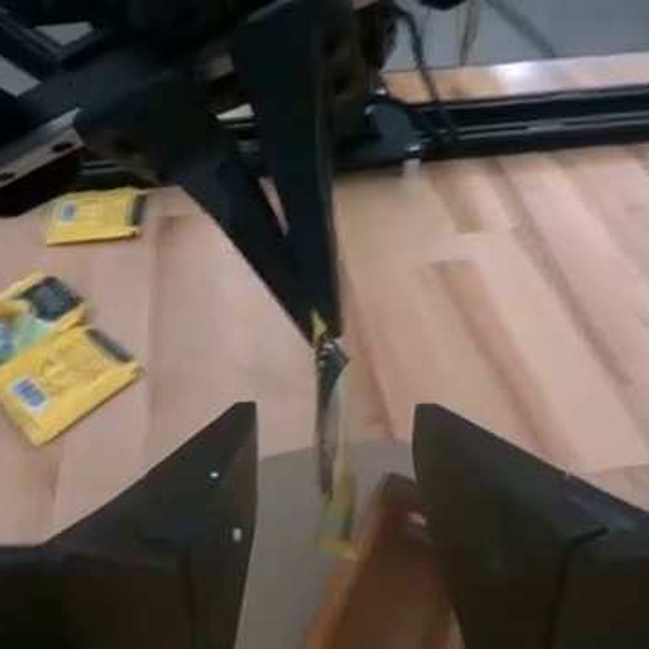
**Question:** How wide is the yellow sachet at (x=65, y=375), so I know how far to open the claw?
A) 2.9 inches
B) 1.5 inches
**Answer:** A)

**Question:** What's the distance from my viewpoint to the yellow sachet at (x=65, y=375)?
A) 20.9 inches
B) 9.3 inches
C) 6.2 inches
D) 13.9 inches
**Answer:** D)

